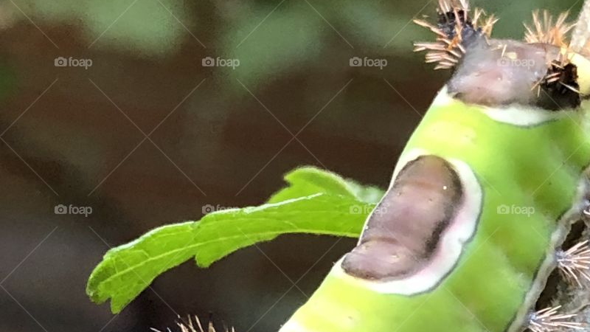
[INFO] lens-to-serrated leaf at (219, 240) distance: 4.5 cm.
[INFO] d(the serrated leaf at (219, 240), the point at (470, 254)): 0.9 cm.
[INFO] depth reading for the point at (526, 86): 4.5 cm.
